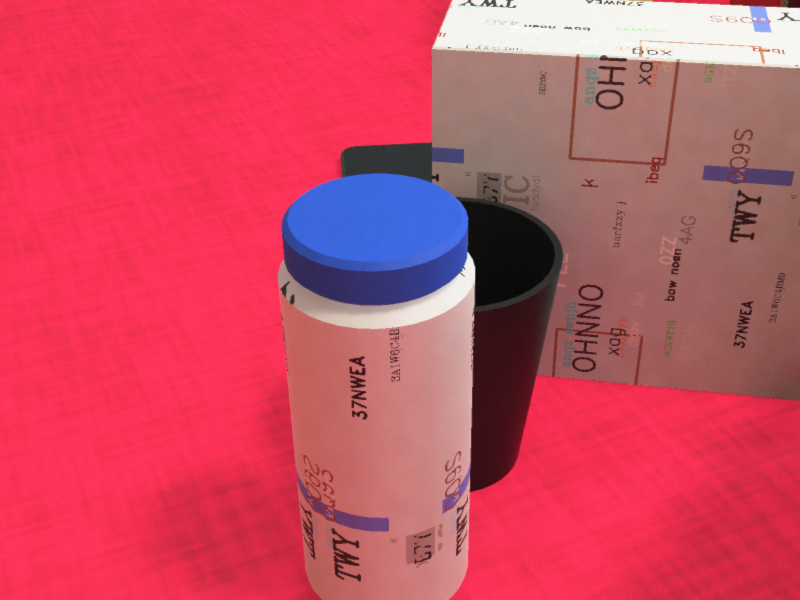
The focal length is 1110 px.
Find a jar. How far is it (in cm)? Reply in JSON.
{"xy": [380, 384], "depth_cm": 33.0}
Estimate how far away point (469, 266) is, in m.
0.341
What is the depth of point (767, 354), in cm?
48.3
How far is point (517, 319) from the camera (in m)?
0.395
